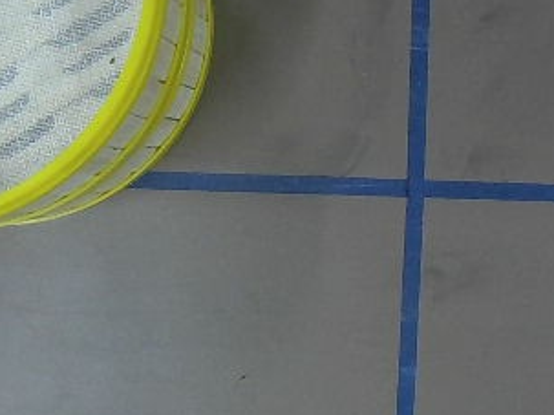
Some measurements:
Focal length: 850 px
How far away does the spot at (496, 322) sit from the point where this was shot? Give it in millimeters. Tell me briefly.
It's 465 millimetres away.
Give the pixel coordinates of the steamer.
(167, 35)
